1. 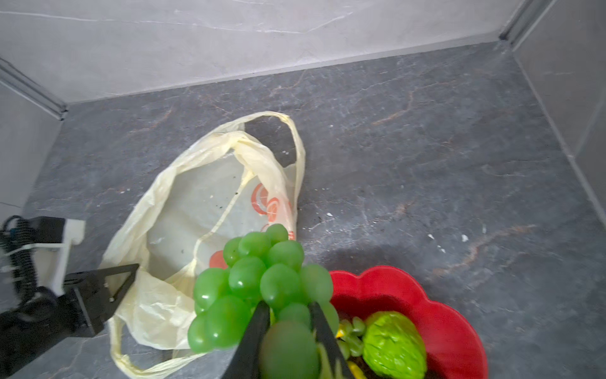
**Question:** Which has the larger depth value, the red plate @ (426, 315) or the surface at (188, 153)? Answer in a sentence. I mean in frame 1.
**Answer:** The more distant is the surface at (188, 153).

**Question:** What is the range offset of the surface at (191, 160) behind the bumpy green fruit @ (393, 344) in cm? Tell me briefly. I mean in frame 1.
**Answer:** Close to 9.6 centimeters.

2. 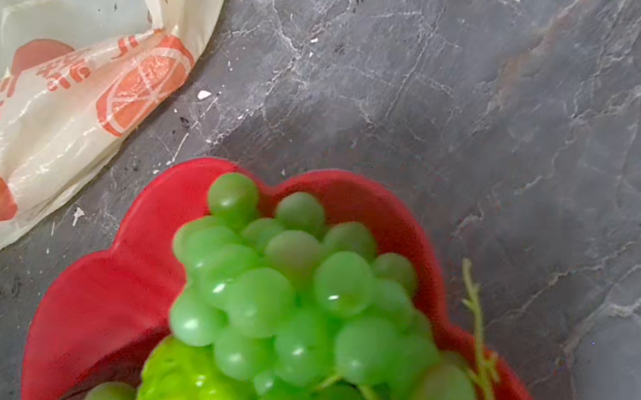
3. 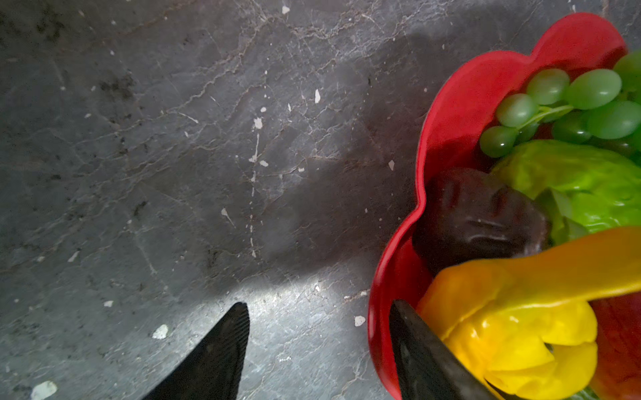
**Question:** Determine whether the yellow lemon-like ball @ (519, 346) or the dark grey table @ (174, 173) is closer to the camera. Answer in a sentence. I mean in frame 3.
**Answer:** That would be the yellow lemon-like ball.

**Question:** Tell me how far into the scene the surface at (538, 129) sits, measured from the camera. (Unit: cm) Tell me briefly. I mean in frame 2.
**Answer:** About 20.5 centimeters.

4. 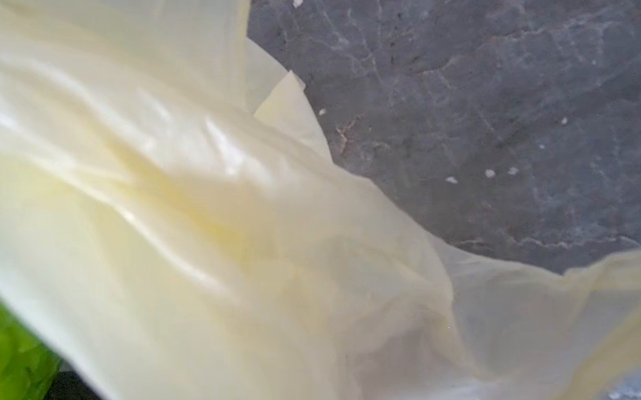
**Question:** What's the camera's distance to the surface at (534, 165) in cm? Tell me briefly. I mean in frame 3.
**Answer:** Somewhere near 11.2 centimeters.

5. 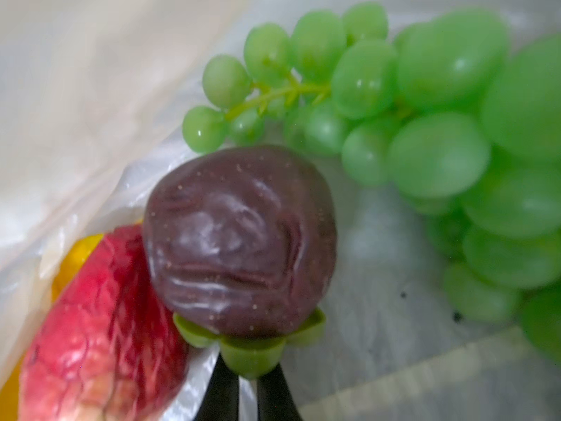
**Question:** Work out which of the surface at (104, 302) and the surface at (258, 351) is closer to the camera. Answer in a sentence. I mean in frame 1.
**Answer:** The surface at (258, 351) is the nearer one.

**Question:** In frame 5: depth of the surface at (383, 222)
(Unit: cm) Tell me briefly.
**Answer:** Maybe 9.9 centimeters.

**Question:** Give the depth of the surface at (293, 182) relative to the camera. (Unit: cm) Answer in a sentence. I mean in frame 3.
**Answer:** It's about 13.1 centimeters away.

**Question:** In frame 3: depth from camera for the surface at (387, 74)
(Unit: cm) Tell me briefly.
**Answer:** About 14.4 centimeters.

